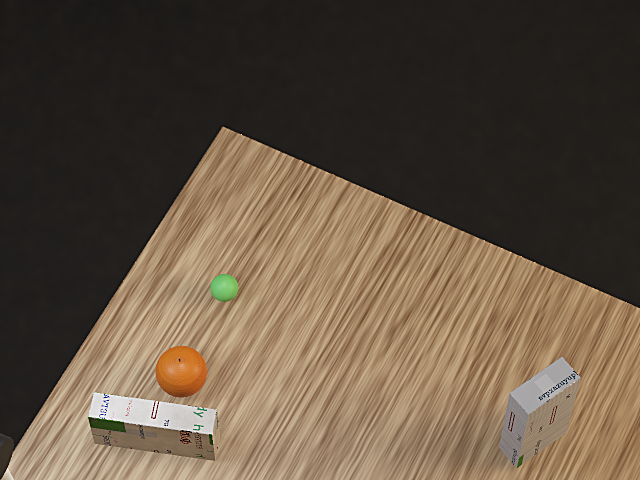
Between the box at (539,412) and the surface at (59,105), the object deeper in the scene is the surface at (59,105).
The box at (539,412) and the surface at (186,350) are 0.49m apart.
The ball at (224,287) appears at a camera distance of 2.72m.
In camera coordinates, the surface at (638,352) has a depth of 2.71m.
